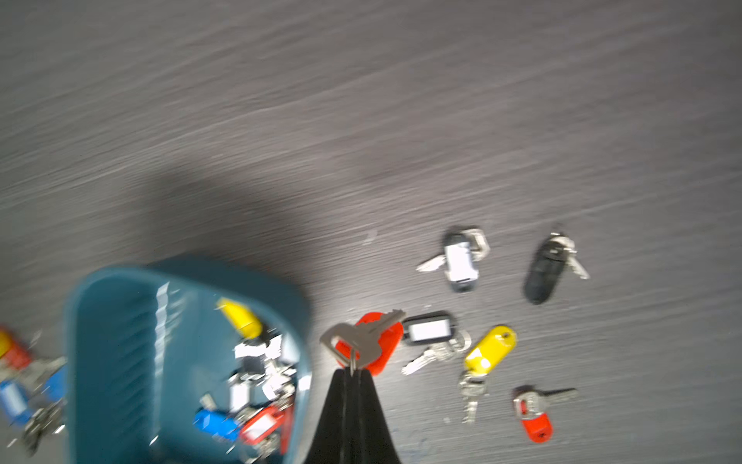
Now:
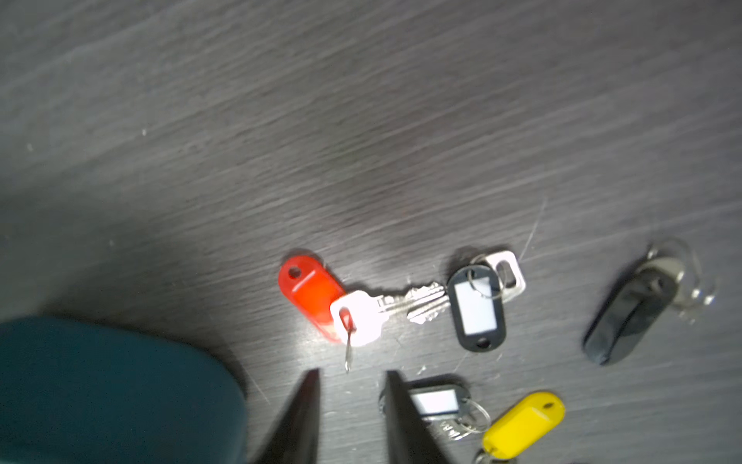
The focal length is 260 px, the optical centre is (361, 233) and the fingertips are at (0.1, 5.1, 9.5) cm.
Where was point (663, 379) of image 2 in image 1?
[572, 318]
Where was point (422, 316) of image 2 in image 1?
[427, 268]
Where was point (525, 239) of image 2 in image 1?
[487, 222]
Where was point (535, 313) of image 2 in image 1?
[495, 269]
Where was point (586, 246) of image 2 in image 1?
[520, 229]
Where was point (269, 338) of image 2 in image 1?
[332, 280]
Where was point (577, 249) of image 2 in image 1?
[515, 230]
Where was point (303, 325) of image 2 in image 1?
[355, 272]
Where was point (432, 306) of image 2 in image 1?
[433, 262]
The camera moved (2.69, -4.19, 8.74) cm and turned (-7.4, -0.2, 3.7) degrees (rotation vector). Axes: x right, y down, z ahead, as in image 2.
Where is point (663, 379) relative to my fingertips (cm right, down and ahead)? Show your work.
Match in image 1: (572, 318)
Lens distortion: small
Without the rotation = (572, 318) rotated by (7.4, 0.2, -3.7) degrees = (571, 269)
Disparity in y = 269 - 379 = -110 px
Pixels from centre = 269 - 233 = 36 px
Depth = (focal length · move down - pixels from centre · move ahead) / disparity = (260 · (-4.19) - 36 · 8.74) / (-110) = (-1089.4 - 314.64) / (-110) = -1404.04 / (-110) = 12.8 cm
Right of the camera ≈ 14.9 cm
Down from the camera ≈ 6.8 cm
From the fingertips = (right, down, depth) - fingertips = (14.9, 6.8, 12.8) - (0.1, 5.1, 9.5) = (14.8, 1.7, 3.3) cm
Between the fingers? no
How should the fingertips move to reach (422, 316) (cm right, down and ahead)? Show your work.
Match in image 1: (427, 268)
Lens distortion: small
Without the rotation = (427, 268) rotated by (7.4, 0.2, -3.7) degrees = (428, 230)
Disparity in y = 230 - 316 = -86 px
Pixels from centre = 230 - 233 = -3 px
Depth = (focal length · move down - pixels from centre · move ahead) / disparity = (260 · (-4.19) - (-3) · 8.74) / (-86) = (-1089.4 - (-26.22)) / (-86) = -1063.18 / (-86) = 12.4 cm
Right of the camera ≈ 2.9 cm
Down from the camera ≈ 3.7 cm
From the fingertips = (right, down, depth) - fingertips = (2.9, 3.7, 12.4) - (0.1, 5.1, 9.5) = (2.8, -1.4, 2.9) cm
Between the fingers? no
